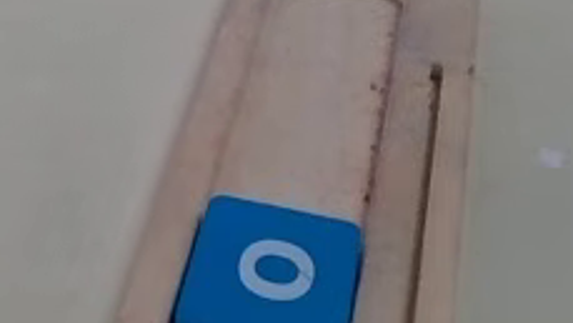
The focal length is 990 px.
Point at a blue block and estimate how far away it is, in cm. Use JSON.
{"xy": [273, 274], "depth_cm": 18.5}
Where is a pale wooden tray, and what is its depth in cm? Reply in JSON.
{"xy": [334, 86], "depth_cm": 23.0}
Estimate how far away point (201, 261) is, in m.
0.19
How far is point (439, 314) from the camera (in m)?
0.19
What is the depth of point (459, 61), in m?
0.23
